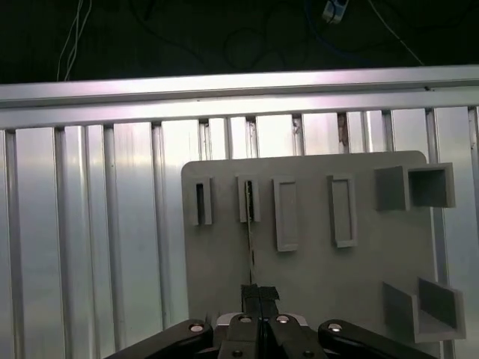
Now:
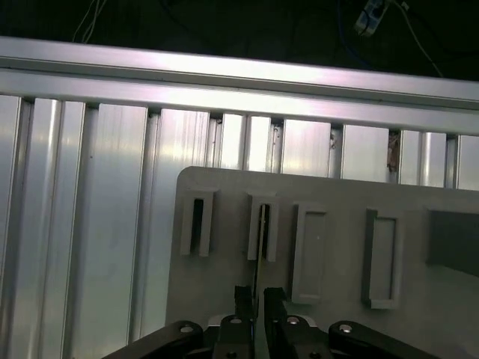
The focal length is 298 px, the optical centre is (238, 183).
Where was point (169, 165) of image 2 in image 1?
[173, 165]
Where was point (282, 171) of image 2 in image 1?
[259, 156]
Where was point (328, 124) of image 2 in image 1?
[290, 115]
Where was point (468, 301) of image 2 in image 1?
[412, 234]
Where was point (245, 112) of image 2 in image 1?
[225, 115]
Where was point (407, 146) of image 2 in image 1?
[352, 124]
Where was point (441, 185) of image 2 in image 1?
[382, 150]
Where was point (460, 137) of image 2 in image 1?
[392, 111]
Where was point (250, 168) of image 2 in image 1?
[235, 157]
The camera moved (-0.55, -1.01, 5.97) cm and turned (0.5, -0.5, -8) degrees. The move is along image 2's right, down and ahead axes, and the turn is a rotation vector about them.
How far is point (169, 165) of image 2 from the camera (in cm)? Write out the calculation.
Same point in image 1: (173, 165)
Lens distortion: small
With the camera's turn undone = (173, 165) rotated by (-0.5, 0.5, 8) degrees = (179, 159)
Parallax in x = 179 − 169 = 10 px
Pixels from centre = 179 − 238 = -59 px
Depth = (focal length × move right − pixels from centre × move ahead) ÷ parallax = (298 × (-0.55) − (-59) × 5.97) ÷ 10 = (-163.9 − (-352.23)) ÷ 10 = 188.33 ÷ 10 = 18.8 cm
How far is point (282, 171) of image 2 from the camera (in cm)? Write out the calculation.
Same point in image 1: (259, 156)
Lens distortion: small
With the camera's turn undone = (259, 156) rotated by (-0.5, 0.5, 8) degrees = (265, 162)
Parallax in x = 265 − 282 = -17 px
Pixels from centre = 265 − 238 = 27 px
Depth = (focal length × move right − pixels from centre × move ahead) ÷ parallax = (298 × (-0.55) − 27 × 5.97) ÷ (-17) = (-163.9 − 161.19) ÷ (-17) = -325.09 ÷ (-17) = 19.1 cm
